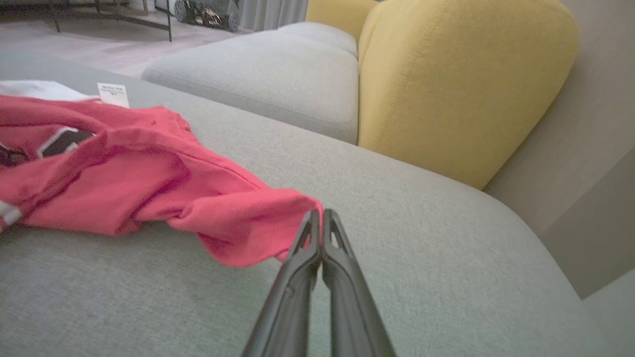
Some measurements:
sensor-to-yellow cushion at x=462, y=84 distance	0.440 metres.
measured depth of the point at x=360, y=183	0.314 metres.
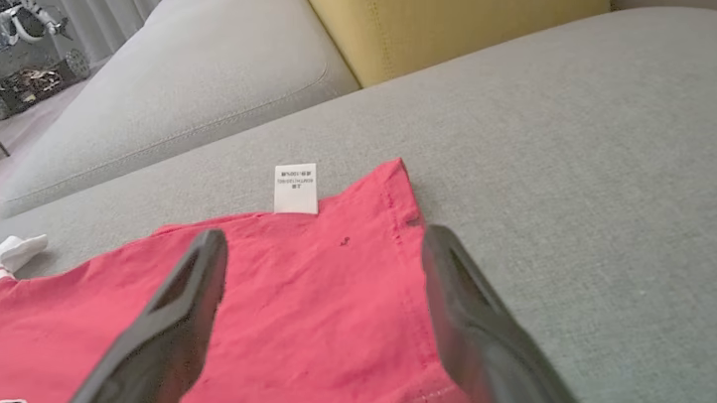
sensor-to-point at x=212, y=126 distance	0.645 metres.
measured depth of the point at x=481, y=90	0.380 metres.
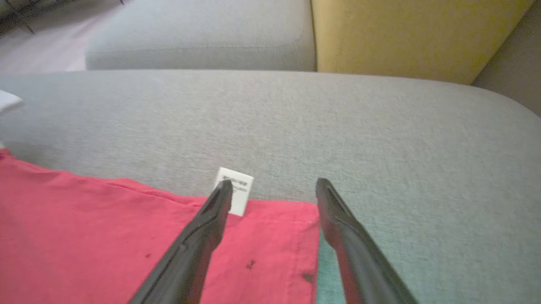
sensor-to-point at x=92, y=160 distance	0.198 metres.
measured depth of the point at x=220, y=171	0.175 metres.
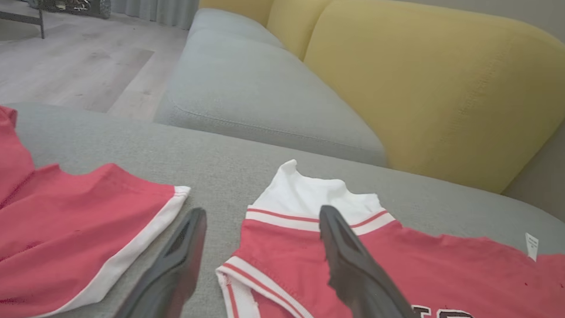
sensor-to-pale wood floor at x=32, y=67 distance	1.317 metres.
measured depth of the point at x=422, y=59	0.766 metres.
